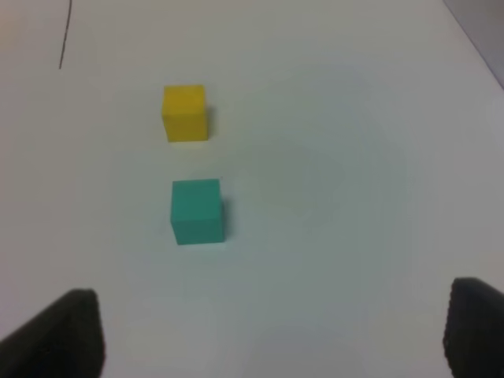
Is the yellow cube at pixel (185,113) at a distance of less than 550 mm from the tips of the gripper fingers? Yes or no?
Yes.
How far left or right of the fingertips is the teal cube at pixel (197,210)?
Left 39 mm.
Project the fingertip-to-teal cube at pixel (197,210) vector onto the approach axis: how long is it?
Around 241 mm.
